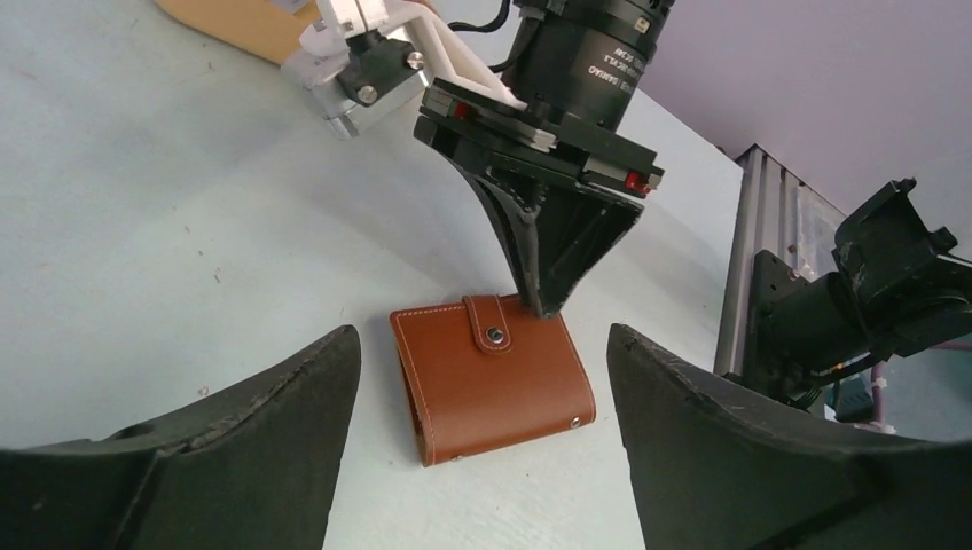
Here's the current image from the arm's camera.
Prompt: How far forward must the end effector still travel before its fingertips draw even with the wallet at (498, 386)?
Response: 3.6 cm.

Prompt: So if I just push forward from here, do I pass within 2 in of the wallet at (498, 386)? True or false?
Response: False.

